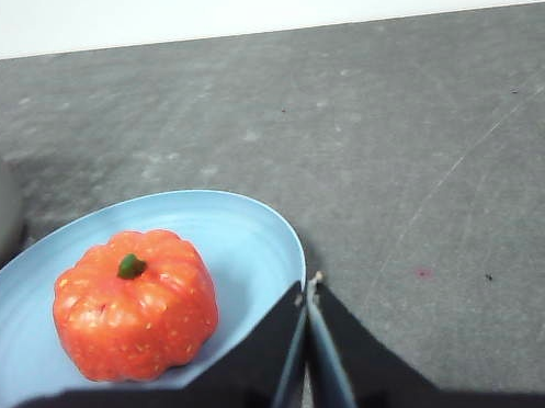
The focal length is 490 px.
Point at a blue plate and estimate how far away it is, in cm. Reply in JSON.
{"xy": [10, 359], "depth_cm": 28.2}
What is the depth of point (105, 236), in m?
0.354
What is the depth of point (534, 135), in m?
0.399
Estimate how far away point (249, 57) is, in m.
0.665
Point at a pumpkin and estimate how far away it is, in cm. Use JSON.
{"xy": [135, 306], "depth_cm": 22.9}
